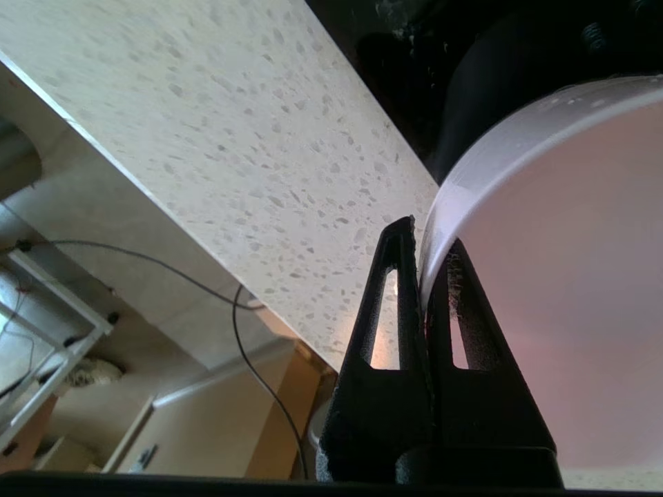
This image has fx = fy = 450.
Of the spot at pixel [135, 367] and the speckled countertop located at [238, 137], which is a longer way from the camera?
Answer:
The spot at pixel [135, 367]
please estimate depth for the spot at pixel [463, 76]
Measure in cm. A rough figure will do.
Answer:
13 centimeters
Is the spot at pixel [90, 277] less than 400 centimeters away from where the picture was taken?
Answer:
Yes
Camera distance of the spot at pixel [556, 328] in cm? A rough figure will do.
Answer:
16 centimeters
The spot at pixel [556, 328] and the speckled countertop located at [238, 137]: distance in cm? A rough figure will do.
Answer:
14 centimeters
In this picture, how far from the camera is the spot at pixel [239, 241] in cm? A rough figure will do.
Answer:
19 centimeters
